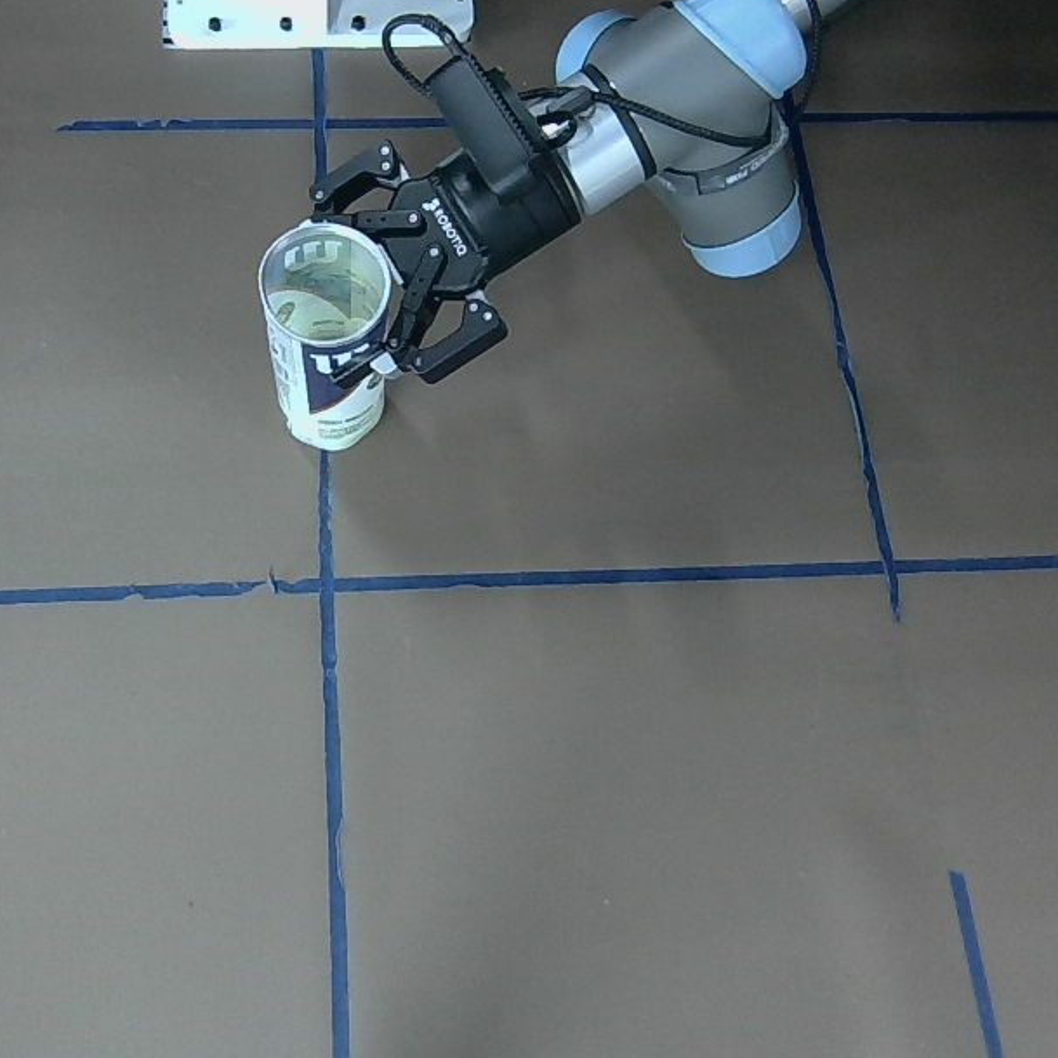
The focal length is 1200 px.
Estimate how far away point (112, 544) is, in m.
0.841
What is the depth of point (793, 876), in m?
0.770
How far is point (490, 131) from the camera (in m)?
0.617
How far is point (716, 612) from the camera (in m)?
0.840
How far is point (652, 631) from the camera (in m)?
0.831
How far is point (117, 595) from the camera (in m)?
0.821
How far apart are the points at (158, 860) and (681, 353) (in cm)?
52.2
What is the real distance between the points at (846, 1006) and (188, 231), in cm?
71.1
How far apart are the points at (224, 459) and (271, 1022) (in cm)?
37.1
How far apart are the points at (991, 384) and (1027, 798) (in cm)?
31.0
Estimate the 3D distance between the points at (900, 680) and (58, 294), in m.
0.672
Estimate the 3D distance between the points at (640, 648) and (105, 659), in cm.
36.3
